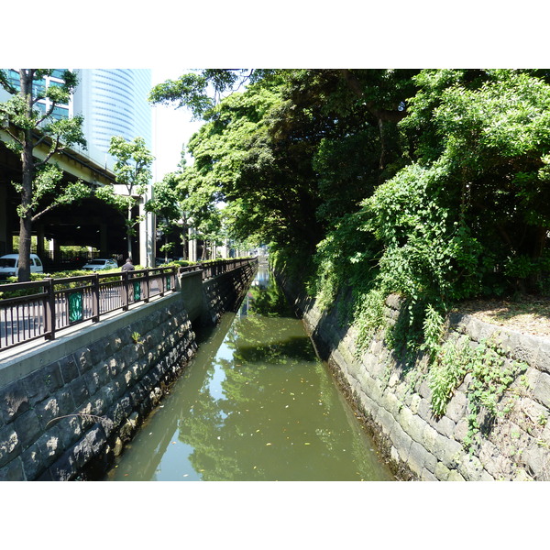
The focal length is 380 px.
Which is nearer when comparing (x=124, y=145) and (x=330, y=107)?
(x=330, y=107)

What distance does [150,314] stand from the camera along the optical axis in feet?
31.2

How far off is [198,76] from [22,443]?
12.7 meters

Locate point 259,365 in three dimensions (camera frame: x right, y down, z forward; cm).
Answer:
(-45, 267, 1127)

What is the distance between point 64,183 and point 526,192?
23.6 m

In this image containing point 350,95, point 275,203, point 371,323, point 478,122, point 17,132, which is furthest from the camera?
point 275,203

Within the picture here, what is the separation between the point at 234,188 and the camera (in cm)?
1669

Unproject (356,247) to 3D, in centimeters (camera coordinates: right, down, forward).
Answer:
(207, -69, 973)

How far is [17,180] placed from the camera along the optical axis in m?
20.9

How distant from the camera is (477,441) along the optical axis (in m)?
4.11

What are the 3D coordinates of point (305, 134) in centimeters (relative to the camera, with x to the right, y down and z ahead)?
(123, -562, 1522)

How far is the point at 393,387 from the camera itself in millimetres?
6387

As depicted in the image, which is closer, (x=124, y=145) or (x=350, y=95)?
(x=350, y=95)

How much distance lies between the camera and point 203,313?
54.9 ft

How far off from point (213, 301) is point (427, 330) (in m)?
14.1

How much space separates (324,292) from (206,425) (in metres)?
7.17

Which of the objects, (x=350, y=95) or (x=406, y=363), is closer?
(x=406, y=363)

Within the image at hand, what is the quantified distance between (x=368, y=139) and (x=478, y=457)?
9028 millimetres

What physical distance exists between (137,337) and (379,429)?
5.11 m

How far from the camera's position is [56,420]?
15.6 ft

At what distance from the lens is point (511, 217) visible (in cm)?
589

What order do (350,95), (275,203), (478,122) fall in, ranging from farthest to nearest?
(275,203) → (350,95) → (478,122)

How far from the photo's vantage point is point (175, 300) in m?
12.2
